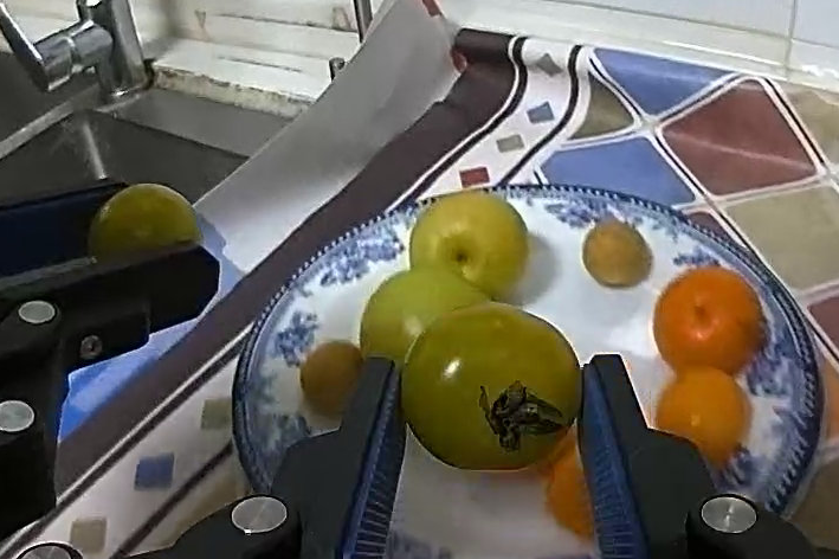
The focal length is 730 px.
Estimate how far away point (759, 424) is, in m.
0.231
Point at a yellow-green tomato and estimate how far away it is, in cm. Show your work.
Pixel: (490, 383)
Opposite edges: (401, 386), (580, 386)
Span in pixels = 580 - 401 = 179 px
Actual span ≈ 2.8 cm
Depth = focal length × actual span / span in pixels = 730 × 2.8 / 179 = 11.4 cm
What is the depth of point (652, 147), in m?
0.403
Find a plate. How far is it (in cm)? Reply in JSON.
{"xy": [477, 548], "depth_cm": 20.3}
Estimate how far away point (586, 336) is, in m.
0.284
